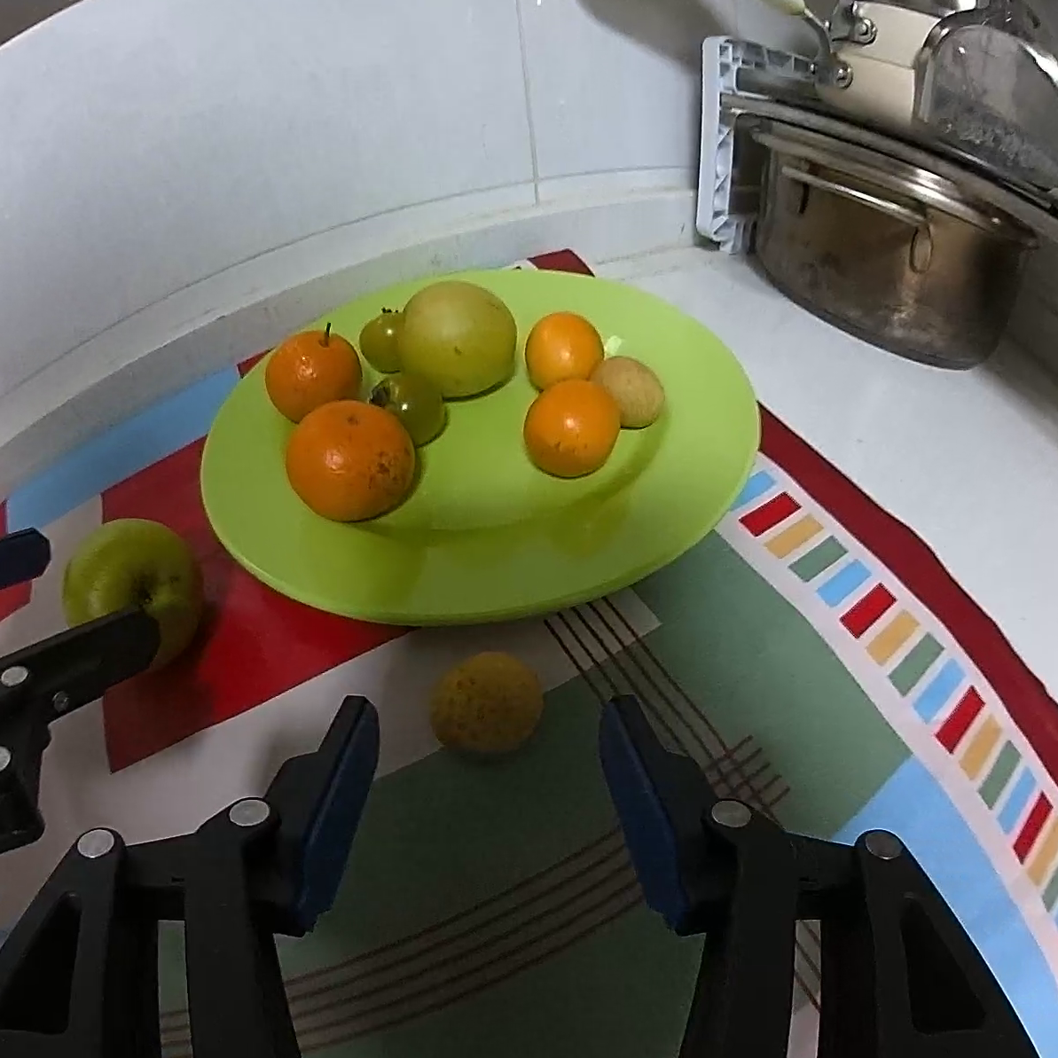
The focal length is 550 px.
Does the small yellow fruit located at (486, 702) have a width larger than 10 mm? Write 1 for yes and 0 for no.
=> 1
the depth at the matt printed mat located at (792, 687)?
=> 134 mm.
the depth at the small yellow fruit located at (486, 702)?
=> 122 mm.
